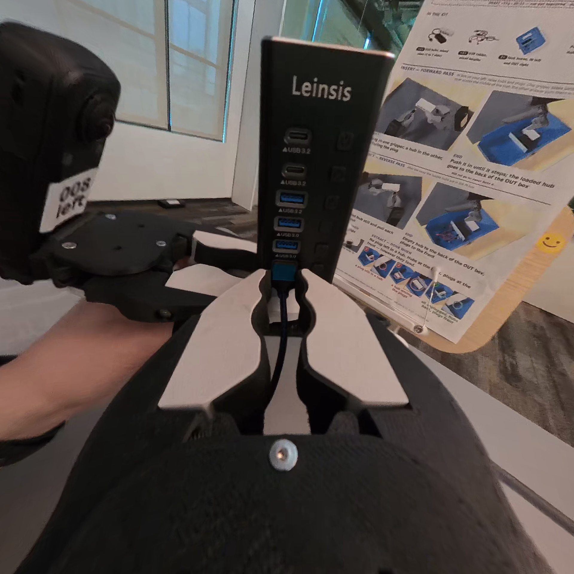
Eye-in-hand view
> I'd like to know which is nearer the camera: the point at (250, 13) or the point at (324, 366). Tell me briefly.
Looks like the point at (324, 366).
> I'd like to know which is nearer the camera: the point at (152, 79) or the point at (535, 294). Tell me briefly.
Looks like the point at (152, 79).
> I'd like to know which is nearer the camera: the point at (125, 150) or the point at (254, 321). Tell me briefly.
Looks like the point at (254, 321).
> How long would a straight line from the point at (324, 366) to the point at (152, 79) be? Tell me briefly.
About 3.25 m, straight-line.
> At what distance from the camera does the point at (324, 62) appear? Answer in a sentence.
I'd say 0.09 m.
